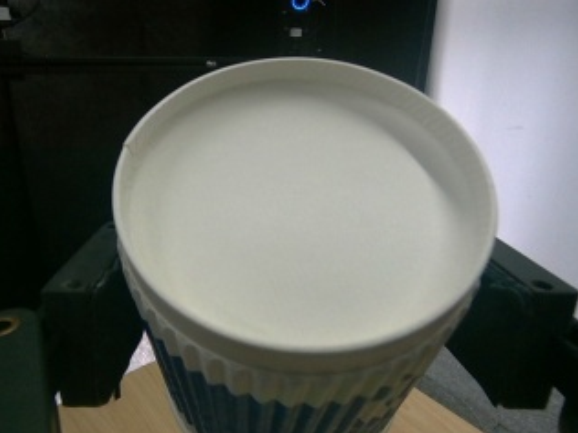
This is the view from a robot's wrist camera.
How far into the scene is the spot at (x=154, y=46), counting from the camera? 115.3cm
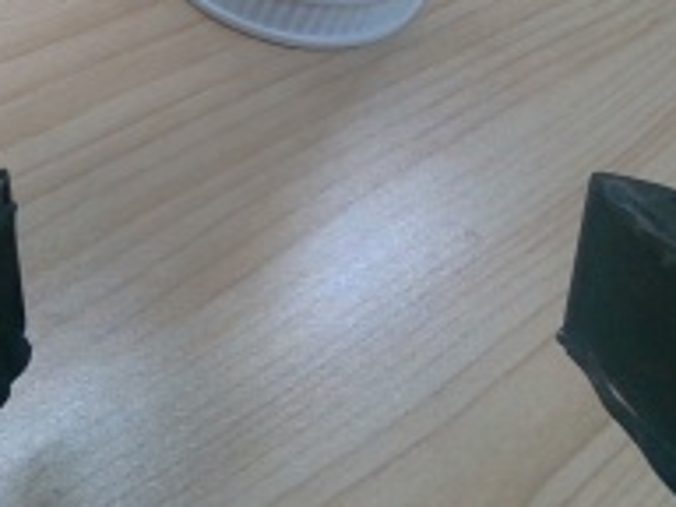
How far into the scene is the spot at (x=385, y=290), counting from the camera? 15.9cm
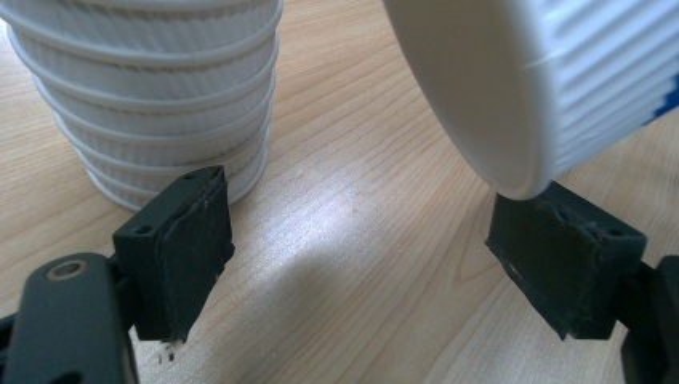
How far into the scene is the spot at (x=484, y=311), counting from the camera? 14.8cm
